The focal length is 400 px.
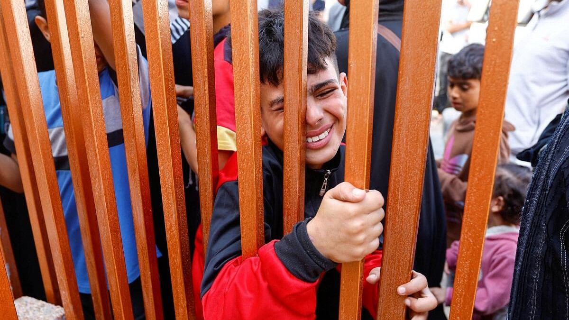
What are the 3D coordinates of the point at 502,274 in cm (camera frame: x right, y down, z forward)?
(80, 42, 146)

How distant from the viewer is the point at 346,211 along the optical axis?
1.80 ft

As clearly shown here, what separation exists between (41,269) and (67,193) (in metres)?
0.24

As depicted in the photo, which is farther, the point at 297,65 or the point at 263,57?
the point at 263,57

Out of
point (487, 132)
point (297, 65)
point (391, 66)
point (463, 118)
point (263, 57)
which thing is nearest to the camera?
point (487, 132)

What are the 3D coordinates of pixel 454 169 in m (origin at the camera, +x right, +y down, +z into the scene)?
(0.77, 0.04, 1.81)

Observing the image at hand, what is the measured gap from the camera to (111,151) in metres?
1.13

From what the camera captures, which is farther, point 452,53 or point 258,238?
point 452,53

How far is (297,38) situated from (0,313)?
72 cm

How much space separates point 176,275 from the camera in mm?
801

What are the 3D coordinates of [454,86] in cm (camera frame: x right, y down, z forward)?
(79, -34, 187)

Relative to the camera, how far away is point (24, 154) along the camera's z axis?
102 centimetres

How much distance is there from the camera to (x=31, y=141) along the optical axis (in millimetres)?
894

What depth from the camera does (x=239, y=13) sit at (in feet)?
1.96

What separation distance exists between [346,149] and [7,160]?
1.33 metres

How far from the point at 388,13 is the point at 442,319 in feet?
3.84

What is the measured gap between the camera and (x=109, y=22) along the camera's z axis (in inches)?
39.6

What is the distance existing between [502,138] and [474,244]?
137 centimetres

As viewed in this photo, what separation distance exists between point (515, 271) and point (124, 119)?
81 cm

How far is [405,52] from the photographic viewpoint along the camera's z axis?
0.52 meters

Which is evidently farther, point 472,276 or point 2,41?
point 2,41

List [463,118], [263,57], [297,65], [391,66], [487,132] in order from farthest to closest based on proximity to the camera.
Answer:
1. [463,118]
2. [391,66]
3. [263,57]
4. [297,65]
5. [487,132]

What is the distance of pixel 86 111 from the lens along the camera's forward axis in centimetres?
81
